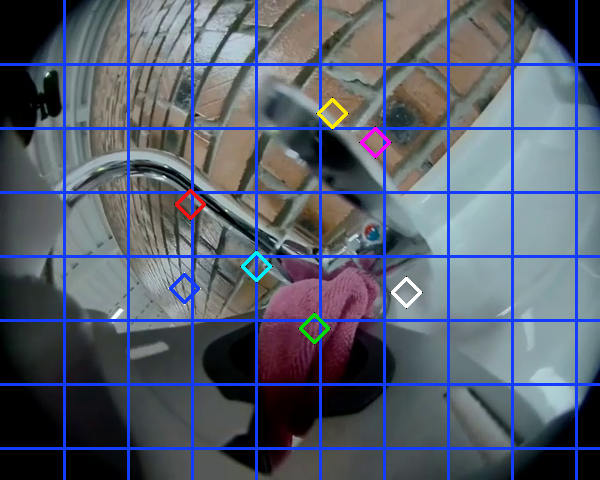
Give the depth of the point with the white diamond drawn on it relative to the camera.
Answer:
9.7 centimetres.
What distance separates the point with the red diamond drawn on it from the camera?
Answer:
20.3 centimetres.
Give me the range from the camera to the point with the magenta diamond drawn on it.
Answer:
10.0 centimetres.
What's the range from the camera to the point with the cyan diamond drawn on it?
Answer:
23.4 centimetres.
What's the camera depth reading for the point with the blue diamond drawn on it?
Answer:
46.7 centimetres.
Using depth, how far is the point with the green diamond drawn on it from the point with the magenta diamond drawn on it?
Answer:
14.3 centimetres.
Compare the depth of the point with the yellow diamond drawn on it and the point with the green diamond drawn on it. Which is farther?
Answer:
The point with the yellow diamond drawn on it.
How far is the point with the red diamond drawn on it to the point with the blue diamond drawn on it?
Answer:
47.5 centimetres.
